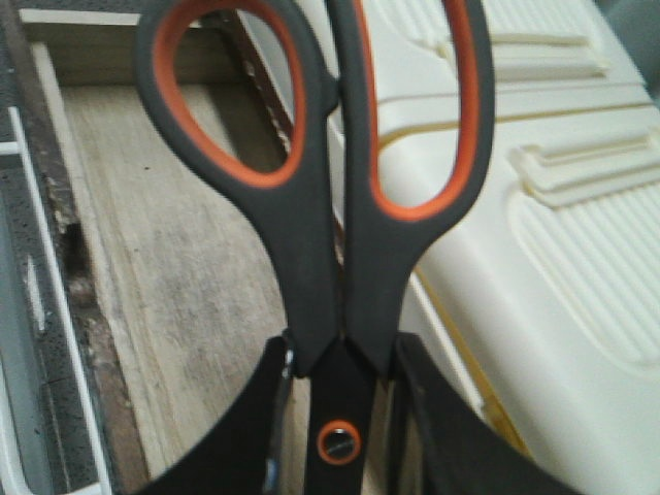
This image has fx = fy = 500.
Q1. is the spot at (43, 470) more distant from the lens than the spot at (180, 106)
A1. yes

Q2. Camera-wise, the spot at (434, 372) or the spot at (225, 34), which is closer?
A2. The spot at (434, 372) is closer to the camera.

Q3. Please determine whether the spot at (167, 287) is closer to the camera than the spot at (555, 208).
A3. no

